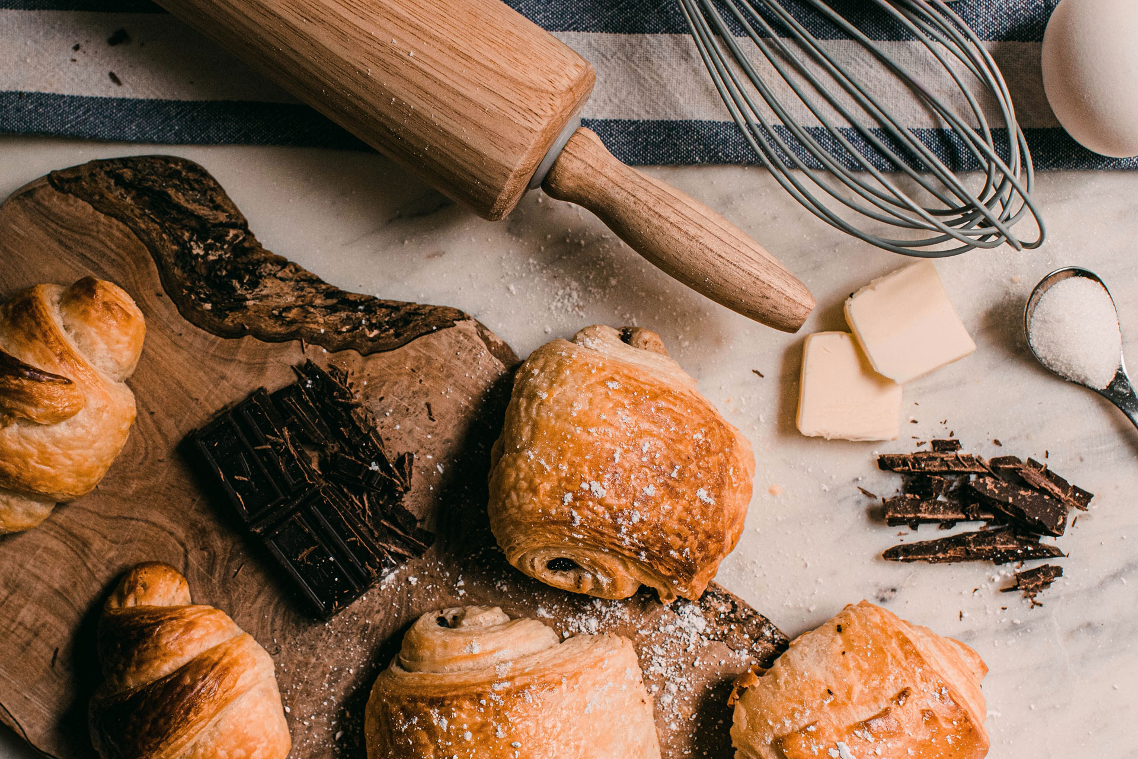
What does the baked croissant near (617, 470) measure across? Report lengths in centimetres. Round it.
About 9 centimetres.

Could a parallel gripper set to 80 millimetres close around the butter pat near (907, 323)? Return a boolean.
True

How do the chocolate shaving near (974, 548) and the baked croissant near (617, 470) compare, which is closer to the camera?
The baked croissant.

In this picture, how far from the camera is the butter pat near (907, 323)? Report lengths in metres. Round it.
About 0.28 metres.

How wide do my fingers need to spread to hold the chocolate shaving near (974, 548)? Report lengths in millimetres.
About 9 millimetres.

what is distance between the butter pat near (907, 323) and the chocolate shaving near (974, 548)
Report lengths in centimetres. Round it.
About 8 centimetres.

